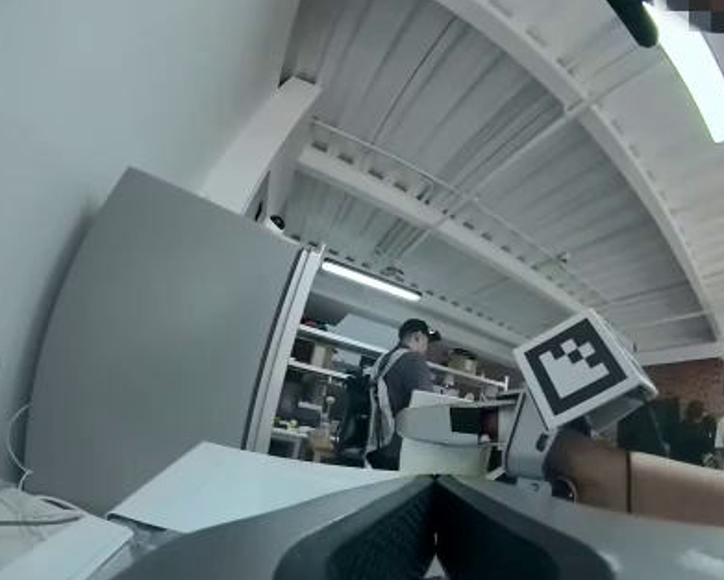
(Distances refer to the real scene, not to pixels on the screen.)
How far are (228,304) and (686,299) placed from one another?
4.110 m

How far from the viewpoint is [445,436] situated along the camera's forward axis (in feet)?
0.572

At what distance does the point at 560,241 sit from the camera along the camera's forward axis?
2187mm

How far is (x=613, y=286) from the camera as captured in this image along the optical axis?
232.0cm

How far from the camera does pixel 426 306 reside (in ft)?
12.764

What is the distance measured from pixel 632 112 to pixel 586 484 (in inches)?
80.22

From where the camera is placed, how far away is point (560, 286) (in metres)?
2.707

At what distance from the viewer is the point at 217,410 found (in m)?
0.574

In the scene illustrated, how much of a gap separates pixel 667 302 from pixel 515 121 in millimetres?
2926

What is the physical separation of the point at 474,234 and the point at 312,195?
1598mm

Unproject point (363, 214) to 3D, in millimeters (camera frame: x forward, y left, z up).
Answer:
(2830, -4, 747)

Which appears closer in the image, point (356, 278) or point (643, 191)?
point (643, 191)

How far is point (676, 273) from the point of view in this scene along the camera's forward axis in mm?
1714

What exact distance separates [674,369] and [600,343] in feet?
15.458

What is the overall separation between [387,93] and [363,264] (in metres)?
2.210

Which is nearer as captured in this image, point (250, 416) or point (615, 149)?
point (250, 416)

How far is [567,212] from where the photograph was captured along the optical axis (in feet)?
6.186

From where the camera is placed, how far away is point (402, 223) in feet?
9.089

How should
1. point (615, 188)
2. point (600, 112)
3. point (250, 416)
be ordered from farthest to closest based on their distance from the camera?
point (615, 188) > point (600, 112) > point (250, 416)

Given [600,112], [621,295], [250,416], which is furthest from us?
[621,295]

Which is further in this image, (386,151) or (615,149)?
(386,151)

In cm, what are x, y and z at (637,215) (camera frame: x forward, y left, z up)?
(155.0, -210.2, 72.8)

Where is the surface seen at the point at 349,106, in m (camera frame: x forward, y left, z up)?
(1.875, 0.144, 1.261)
